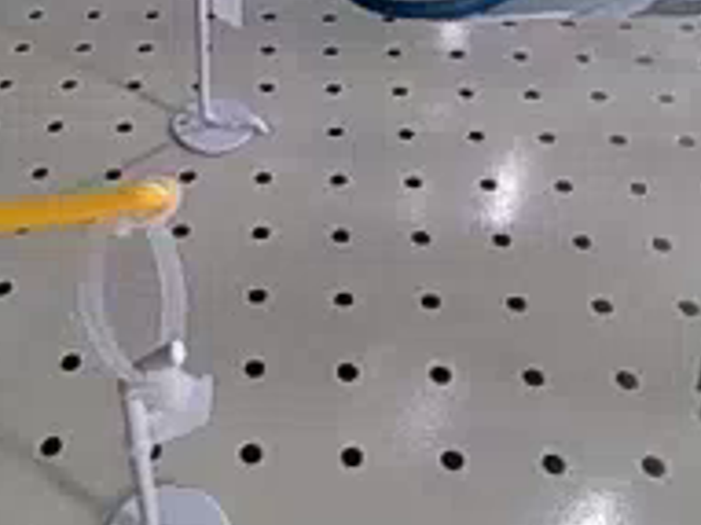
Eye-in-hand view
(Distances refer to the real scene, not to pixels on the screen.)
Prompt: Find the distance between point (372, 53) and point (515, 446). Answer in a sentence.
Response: Measured point to point, point (372, 53) and point (515, 446) are 7.8 in apart.

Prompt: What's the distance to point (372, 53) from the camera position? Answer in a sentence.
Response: Point (372, 53) appears at a camera distance of 14.4 in.

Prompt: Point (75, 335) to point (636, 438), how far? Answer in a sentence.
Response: The real-world distance between point (75, 335) and point (636, 438) is approximately 6.8 in.

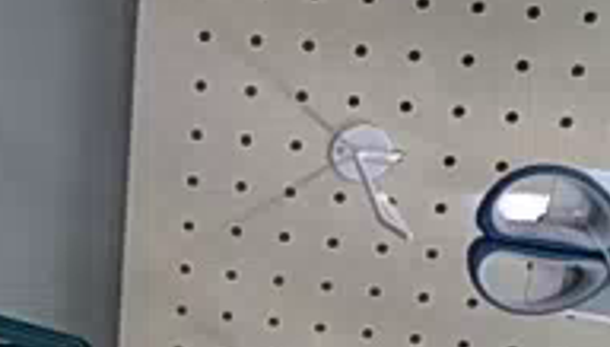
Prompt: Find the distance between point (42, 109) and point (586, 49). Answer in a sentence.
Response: Measured point to point, point (42, 109) and point (586, 49) are 12.5 in apart.

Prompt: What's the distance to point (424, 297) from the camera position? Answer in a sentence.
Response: Point (424, 297) appears at a camera distance of 17.4 in.

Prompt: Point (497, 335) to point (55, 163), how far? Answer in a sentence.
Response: The real-world distance between point (497, 335) and point (55, 163) is approximately 11.6 in.

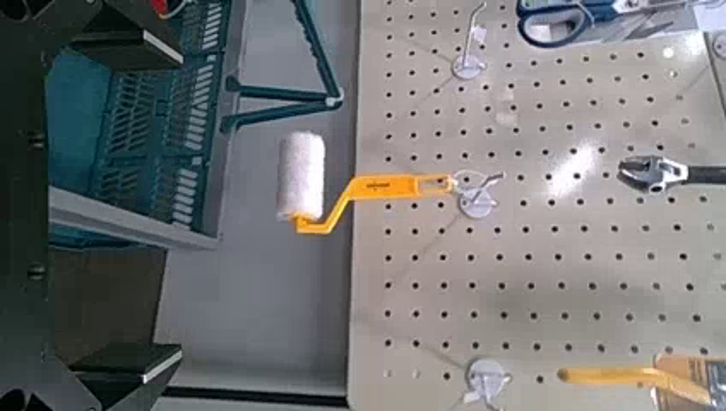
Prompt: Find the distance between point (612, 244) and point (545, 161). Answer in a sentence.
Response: Measured point to point, point (612, 244) and point (545, 161) are 4.2 in apart.

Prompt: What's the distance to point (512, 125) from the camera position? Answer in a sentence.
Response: Point (512, 125) appears at a camera distance of 16.5 in.

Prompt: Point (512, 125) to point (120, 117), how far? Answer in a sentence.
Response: The real-world distance between point (512, 125) and point (120, 117) is approximately 16.8 in.

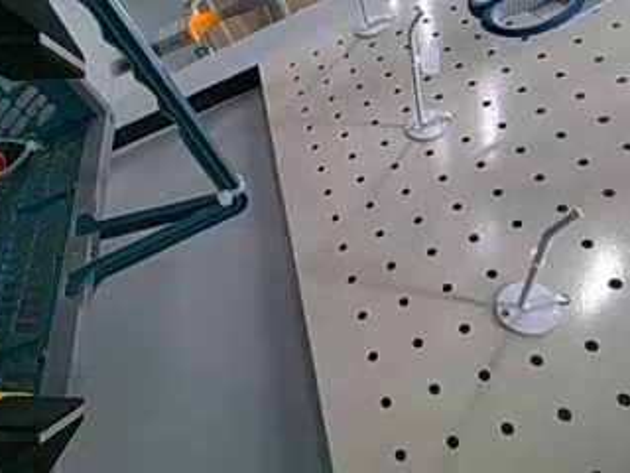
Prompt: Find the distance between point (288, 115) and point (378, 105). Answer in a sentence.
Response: Measured point to point, point (288, 115) and point (378, 105) are 3.7 in apart.

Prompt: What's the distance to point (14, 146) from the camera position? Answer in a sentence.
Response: Point (14, 146) appears at a camera distance of 13.4 in.

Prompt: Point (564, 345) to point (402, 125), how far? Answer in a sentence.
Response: The real-world distance between point (564, 345) and point (402, 125) is approximately 8.4 in.

